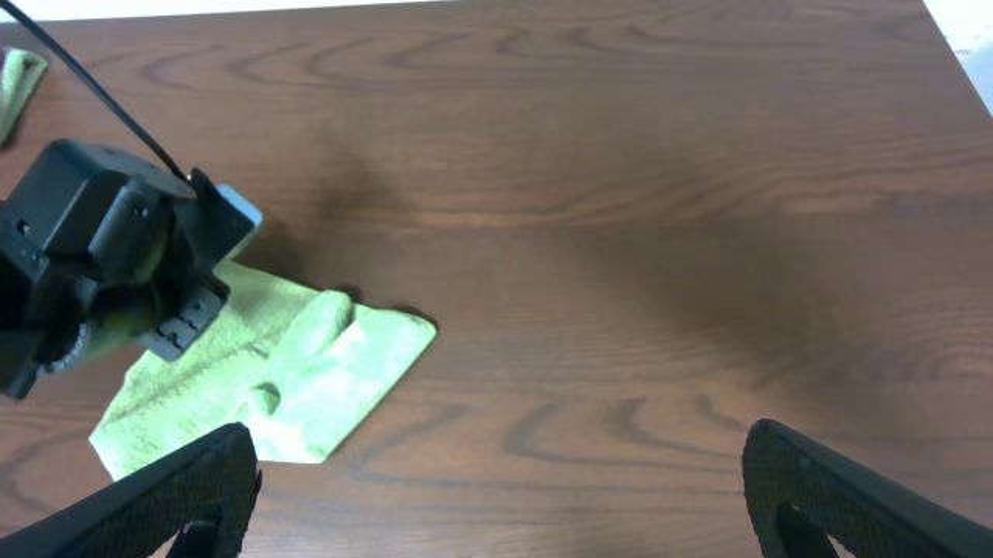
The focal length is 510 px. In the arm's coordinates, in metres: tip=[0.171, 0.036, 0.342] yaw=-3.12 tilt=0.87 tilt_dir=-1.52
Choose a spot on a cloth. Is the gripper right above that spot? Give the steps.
Cloth: at (301, 355)
Going straight down, the gripper lands at: (507, 502)
Error right in the image ≈ -0.176 m
Error up in the image ≈ 0.115 m
Image right, in the arm's axes = (cos(yaw), sin(yaw)) = (cos(-3.12), sin(-3.12)) = (-1.000, -0.022)
Image up, in the arm's axes = (-sin(yaw), cos(yaw)) = (0.022, -1.000)
Move = error right * image right + error up * image up = -0.176 * (-1.000, -0.022) + 0.115 * (0.022, -1.000) = (0.179, -0.111) m
Goal = tip + move = (0.171, 0.036) + (0.179, -0.111) = (0.350, -0.075) m
Distance to move = sqrt(0.179^2 + (-0.111)^2) = 0.211 m
Lined up (within 0.02 m)? 0.211 >= 0.02, so no
